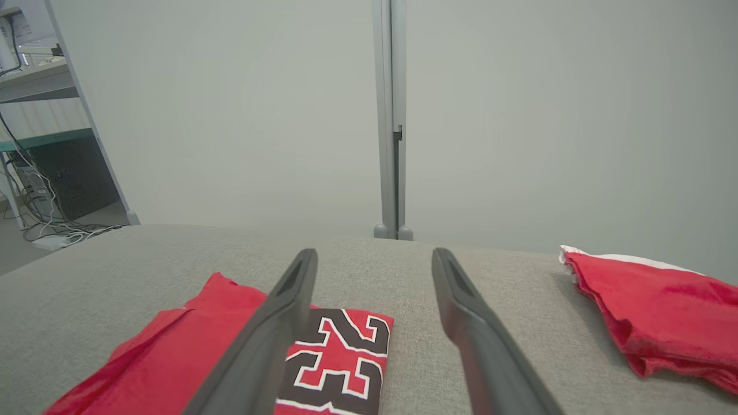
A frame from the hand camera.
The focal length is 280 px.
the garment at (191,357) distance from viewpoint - 0.203 m
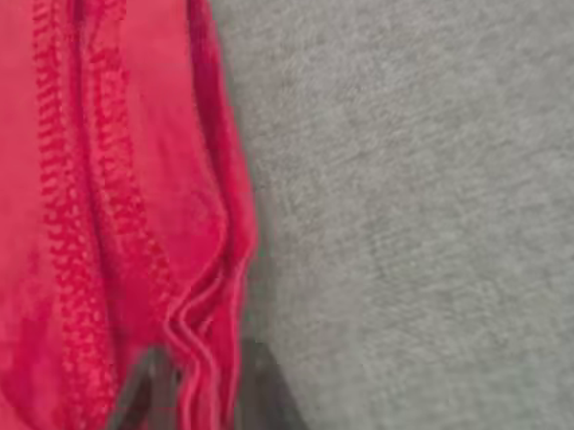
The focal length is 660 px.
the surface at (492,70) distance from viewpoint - 0.107 m
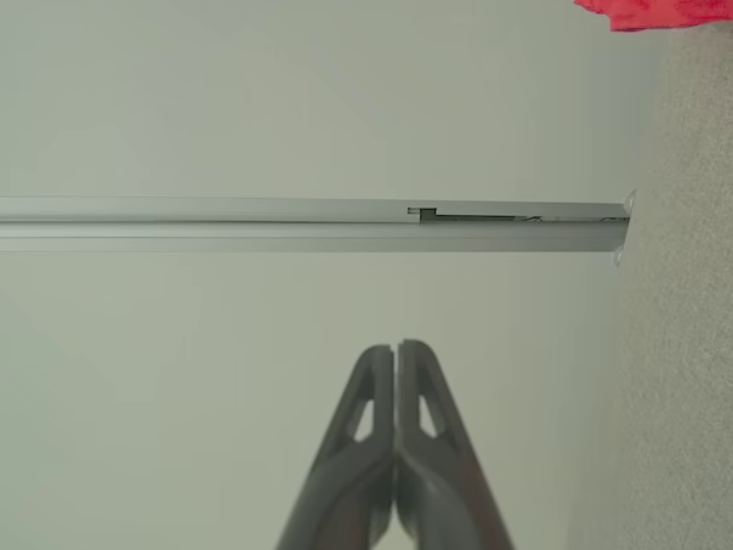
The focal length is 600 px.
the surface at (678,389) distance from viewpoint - 0.278 m
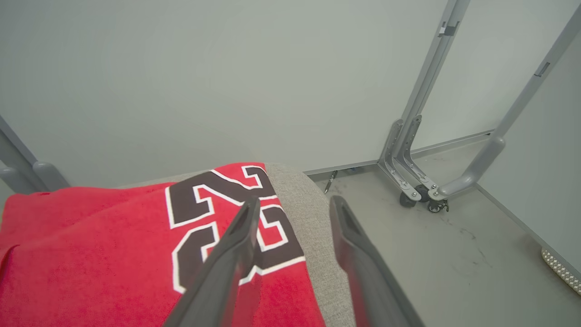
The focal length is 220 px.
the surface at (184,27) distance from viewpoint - 0.363 m
